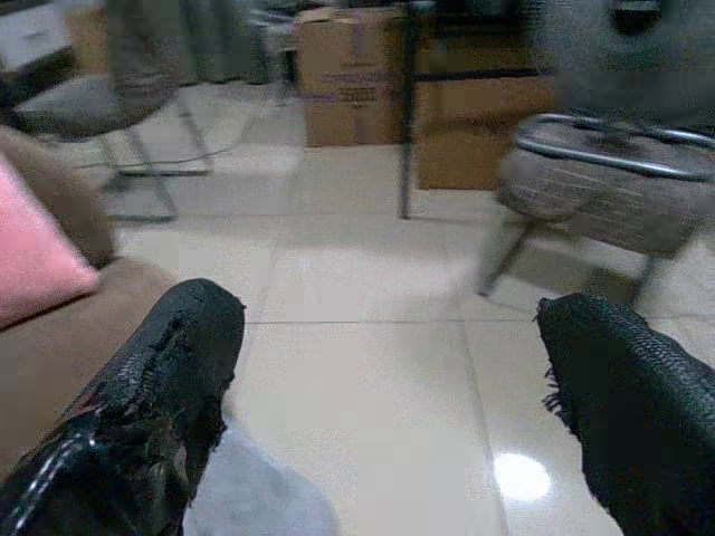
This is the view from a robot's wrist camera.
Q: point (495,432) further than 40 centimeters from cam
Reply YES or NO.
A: YES
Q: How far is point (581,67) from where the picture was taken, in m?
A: 0.931 meters
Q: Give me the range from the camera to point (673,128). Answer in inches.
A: 39.5 inches
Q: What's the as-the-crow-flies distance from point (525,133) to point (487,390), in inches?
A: 23.4 inches
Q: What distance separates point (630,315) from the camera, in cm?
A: 8.1 centimeters
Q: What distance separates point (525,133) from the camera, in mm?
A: 1060 millimeters
